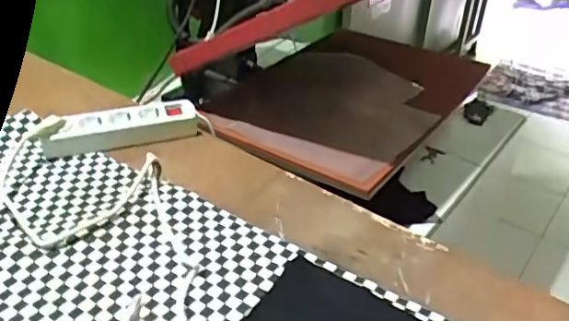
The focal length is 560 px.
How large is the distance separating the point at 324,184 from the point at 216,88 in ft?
2.10

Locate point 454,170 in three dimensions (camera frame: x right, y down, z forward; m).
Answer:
(0.410, 0.023, 1.359)

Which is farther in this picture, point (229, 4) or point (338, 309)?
point (229, 4)

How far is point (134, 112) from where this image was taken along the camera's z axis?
91.5cm

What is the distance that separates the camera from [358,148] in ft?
4.44

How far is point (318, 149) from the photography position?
1.04 m

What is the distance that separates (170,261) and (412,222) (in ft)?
1.92

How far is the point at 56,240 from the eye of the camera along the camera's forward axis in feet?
2.31

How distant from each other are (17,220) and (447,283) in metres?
0.56

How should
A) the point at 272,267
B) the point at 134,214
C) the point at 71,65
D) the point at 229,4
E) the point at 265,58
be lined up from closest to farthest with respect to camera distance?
1. the point at 272,267
2. the point at 134,214
3. the point at 71,65
4. the point at 229,4
5. the point at 265,58

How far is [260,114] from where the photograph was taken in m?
1.52

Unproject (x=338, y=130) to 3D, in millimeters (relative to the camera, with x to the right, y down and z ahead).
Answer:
(127, -70, 1324)

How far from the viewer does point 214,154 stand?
0.87 meters

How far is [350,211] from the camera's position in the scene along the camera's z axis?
76.1 cm

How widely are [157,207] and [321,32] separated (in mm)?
1164

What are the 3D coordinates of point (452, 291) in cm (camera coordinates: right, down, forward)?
(19.6, 15.3, 65.9)

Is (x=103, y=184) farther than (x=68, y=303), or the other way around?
(x=103, y=184)

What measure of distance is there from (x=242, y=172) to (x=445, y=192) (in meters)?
0.71

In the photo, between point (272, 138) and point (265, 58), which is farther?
point (265, 58)

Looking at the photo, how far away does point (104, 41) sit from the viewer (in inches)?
48.37

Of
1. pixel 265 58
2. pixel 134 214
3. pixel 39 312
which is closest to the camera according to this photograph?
pixel 39 312

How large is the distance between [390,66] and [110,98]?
76.3cm

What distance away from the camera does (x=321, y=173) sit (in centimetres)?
99.8
